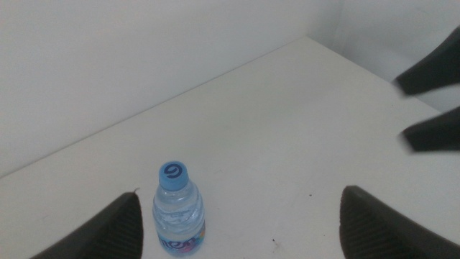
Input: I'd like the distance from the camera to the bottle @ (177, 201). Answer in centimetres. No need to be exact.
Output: Approximately 37 centimetres.
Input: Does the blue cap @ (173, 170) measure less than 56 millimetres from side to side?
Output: Yep
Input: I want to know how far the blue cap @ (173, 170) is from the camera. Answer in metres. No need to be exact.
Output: Somewhere near 0.35 metres.
